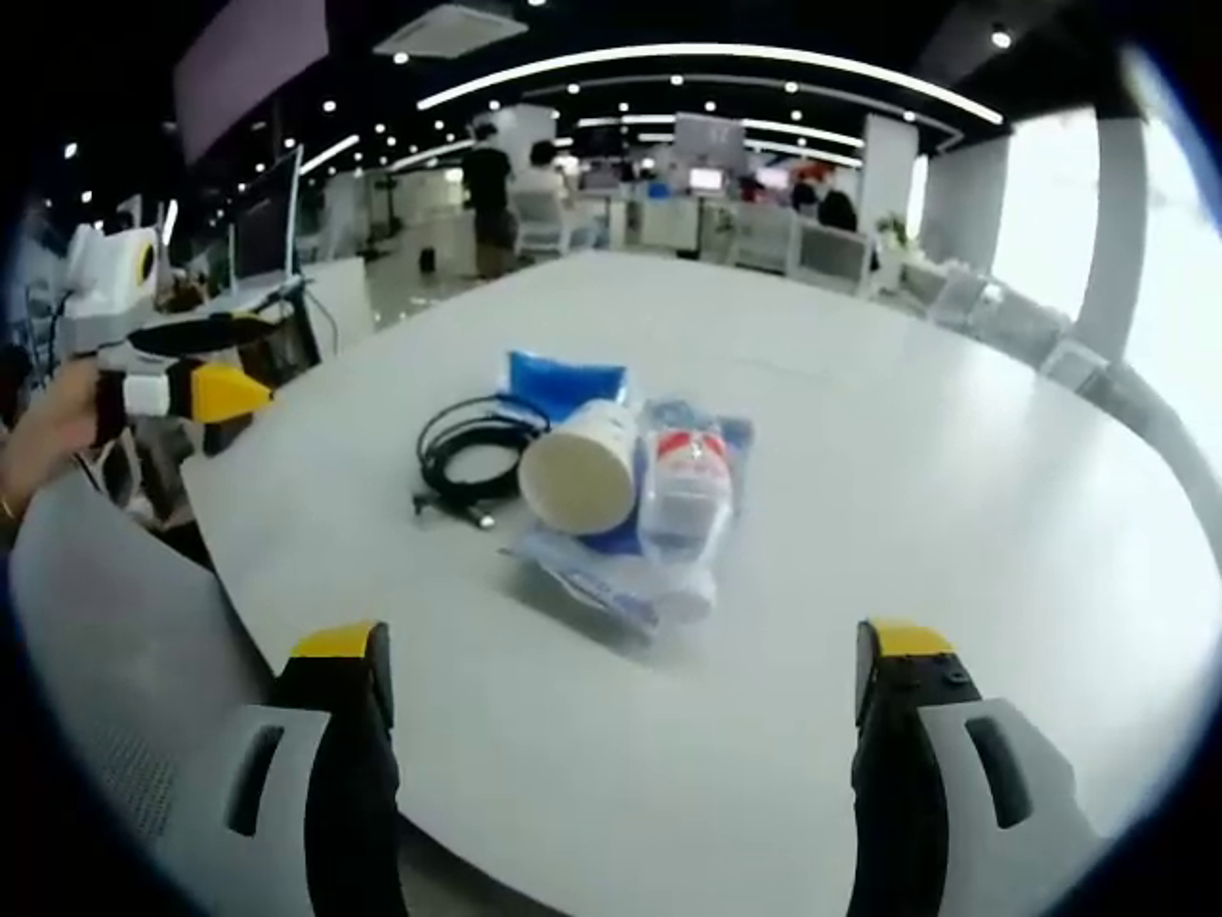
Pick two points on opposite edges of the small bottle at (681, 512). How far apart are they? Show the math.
True size ≈ 5.2 cm
Edge pixels: (641, 509), (732, 517)
Size in pixels = √((732 - 641)² + (517 - 509)²) = 91 px
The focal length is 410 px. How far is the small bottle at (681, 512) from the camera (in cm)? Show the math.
Distance = focal length × true size / size in pixels = 410 × 5.2 / 91 = 23.4 cm
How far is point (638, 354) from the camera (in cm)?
49.9
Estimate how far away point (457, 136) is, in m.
3.844
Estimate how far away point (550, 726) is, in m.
0.163
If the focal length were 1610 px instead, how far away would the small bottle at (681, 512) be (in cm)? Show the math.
Distance = focal length × true size / size in pixels = 1610 × 5.2 / 91 = 92.0 cm
